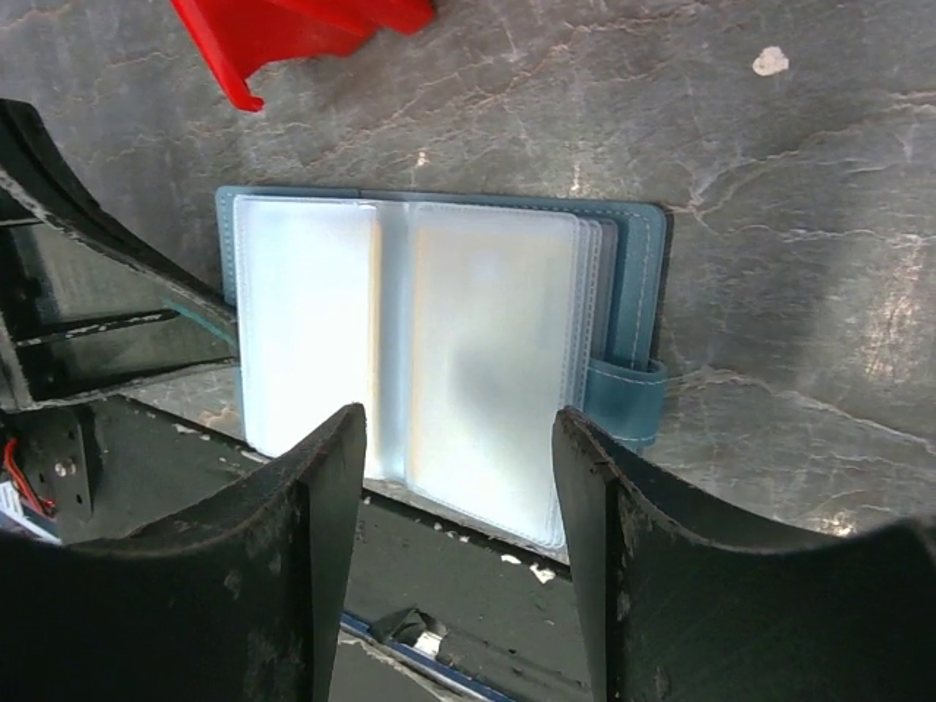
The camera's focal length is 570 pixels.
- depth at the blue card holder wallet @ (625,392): 15 centimetres.
